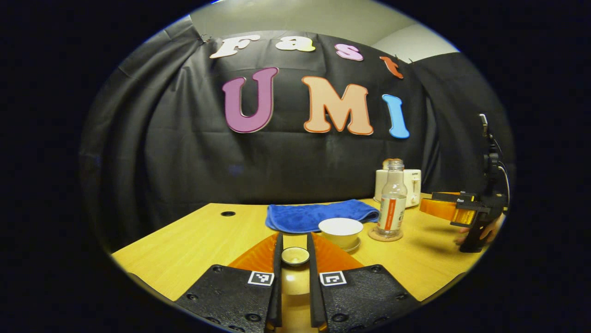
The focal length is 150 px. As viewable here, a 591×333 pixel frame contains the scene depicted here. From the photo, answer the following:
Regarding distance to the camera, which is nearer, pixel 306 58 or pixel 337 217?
pixel 337 217

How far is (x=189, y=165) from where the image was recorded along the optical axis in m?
0.54

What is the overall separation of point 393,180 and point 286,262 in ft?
0.93

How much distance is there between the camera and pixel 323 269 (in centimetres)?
7.9

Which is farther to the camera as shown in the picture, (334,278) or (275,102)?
(275,102)

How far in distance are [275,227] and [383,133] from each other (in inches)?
27.25

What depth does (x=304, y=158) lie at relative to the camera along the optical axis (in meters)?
0.60

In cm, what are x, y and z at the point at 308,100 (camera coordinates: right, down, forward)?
(6.1, -34.7, 58.4)

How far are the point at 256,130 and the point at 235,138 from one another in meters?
0.11

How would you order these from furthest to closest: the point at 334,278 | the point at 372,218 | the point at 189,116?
the point at 189,116
the point at 372,218
the point at 334,278

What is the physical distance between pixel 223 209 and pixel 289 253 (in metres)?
0.50

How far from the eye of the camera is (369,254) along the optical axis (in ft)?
0.68

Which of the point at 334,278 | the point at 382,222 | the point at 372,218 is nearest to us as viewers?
the point at 334,278

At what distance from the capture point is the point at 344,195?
643mm

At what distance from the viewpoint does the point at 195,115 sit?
53.3cm

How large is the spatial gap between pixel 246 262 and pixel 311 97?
67.0 cm

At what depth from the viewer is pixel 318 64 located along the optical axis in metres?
0.59

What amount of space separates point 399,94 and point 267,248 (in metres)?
1.09

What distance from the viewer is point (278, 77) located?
1.851ft

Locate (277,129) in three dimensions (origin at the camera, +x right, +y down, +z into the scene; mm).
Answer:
(-70, -188, 582)

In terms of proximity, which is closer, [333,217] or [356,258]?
[356,258]

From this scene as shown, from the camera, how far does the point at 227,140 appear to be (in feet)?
1.88

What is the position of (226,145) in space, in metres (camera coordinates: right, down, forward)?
(-0.291, -0.117, 0.575)
